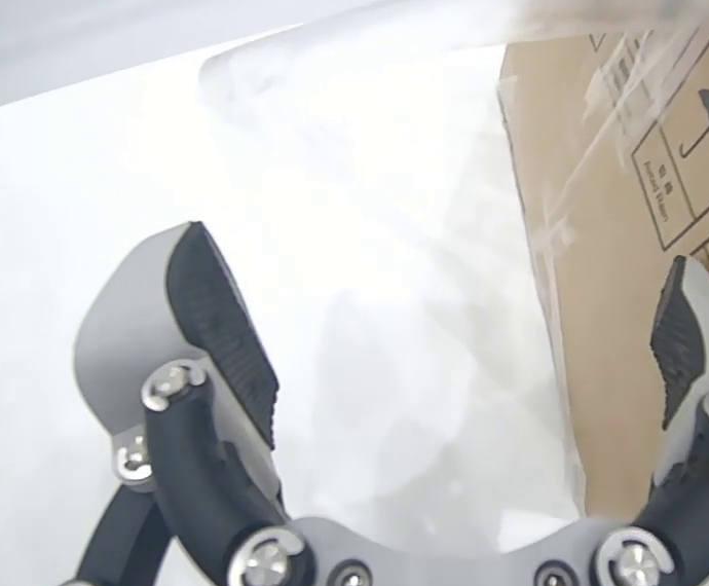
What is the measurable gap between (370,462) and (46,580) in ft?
0.389

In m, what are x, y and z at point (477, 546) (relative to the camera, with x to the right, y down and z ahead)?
(0.047, 0.098, 0.193)

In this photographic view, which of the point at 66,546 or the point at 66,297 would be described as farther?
the point at 66,297

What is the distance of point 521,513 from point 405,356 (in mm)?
79

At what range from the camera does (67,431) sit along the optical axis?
0.711ft

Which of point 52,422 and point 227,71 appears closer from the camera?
point 52,422

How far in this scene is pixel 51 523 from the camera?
20.5 cm

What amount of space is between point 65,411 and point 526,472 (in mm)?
187

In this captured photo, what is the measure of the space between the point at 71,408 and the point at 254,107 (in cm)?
16.8

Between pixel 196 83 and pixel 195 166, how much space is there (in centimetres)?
5.7

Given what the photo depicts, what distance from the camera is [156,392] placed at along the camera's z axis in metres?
0.092

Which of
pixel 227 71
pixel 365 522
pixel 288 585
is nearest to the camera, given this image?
pixel 288 585

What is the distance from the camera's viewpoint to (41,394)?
0.223m

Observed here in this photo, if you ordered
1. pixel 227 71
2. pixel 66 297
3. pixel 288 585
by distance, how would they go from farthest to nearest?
pixel 227 71, pixel 66 297, pixel 288 585

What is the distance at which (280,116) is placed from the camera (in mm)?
275

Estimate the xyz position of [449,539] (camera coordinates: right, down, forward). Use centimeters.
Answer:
(3.7, 9.5, 19.5)

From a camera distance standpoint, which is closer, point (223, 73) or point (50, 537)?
point (50, 537)

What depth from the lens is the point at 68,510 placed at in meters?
0.206

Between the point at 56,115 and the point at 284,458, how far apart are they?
215 mm

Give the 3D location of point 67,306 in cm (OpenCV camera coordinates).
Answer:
(-12.3, 0.5, 23.7)

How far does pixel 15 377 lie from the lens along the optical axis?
226 mm

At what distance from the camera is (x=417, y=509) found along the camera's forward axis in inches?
7.85

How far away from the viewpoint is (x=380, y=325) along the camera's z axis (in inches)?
8.96
